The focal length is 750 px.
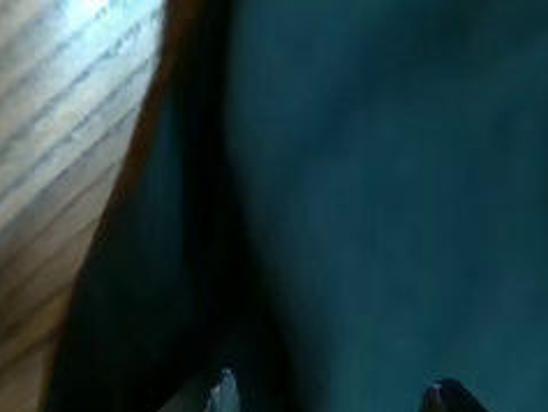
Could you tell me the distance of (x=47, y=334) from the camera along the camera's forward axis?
0.18 metres

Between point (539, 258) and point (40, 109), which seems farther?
point (539, 258)

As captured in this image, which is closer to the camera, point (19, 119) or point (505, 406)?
point (19, 119)

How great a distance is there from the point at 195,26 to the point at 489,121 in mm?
86

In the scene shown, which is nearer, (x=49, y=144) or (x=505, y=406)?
(x=49, y=144)

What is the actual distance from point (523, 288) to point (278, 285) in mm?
82

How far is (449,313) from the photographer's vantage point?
216mm

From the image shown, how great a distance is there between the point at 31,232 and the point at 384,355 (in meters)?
0.10

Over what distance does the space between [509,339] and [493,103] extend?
0.07m

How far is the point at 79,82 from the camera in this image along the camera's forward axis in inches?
6.59

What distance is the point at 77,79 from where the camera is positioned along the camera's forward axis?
167mm

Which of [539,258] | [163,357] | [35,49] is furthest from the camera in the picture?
[539,258]

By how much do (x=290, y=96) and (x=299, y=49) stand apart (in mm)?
11

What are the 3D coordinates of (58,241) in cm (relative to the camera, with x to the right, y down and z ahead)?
(-4.8, 0.8, 17.6)

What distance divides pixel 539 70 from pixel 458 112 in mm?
29

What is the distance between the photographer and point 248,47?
171mm

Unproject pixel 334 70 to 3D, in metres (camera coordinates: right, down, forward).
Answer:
(0.015, -0.033, 0.181)

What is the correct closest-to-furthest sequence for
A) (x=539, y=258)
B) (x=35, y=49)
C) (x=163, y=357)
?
(x=35, y=49), (x=163, y=357), (x=539, y=258)

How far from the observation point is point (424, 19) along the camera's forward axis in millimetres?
187

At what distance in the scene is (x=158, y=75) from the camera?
172 mm

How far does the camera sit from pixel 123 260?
18.1 cm

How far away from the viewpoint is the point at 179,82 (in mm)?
174

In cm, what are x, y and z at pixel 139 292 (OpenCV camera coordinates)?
(-3.1, 2.0, 18.3)
